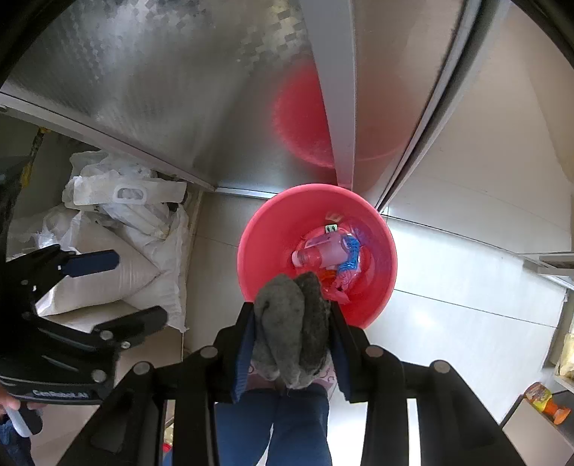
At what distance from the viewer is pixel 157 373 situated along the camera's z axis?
61 mm

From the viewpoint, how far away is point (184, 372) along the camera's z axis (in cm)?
6.0

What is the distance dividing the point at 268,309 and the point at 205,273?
509 millimetres

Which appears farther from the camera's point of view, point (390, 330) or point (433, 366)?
point (390, 330)

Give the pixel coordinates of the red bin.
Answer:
[251,234]

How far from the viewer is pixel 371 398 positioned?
0.051 m

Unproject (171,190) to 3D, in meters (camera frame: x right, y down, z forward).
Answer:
(-0.242, -0.092, 0.433)

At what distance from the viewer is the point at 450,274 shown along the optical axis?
0.434 metres

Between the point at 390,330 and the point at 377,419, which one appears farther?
the point at 390,330

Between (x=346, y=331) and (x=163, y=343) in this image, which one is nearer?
(x=346, y=331)

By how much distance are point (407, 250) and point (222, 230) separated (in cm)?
44.5

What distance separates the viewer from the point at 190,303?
0.567 meters

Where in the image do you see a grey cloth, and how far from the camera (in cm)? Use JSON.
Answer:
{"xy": [289, 332], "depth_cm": 9.2}

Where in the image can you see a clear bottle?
(319,254)

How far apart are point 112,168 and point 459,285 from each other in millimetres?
790

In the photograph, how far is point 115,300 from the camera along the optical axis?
37.4 centimetres

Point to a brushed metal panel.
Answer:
[157,87]

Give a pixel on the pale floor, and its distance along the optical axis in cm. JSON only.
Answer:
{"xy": [458, 294], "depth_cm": 42.6}

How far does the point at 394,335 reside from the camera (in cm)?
45.3

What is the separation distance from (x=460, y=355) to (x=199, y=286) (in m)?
0.722

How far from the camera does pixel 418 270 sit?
0.453m

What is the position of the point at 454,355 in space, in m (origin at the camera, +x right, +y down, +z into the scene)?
(0.432, 0.307, 0.410)
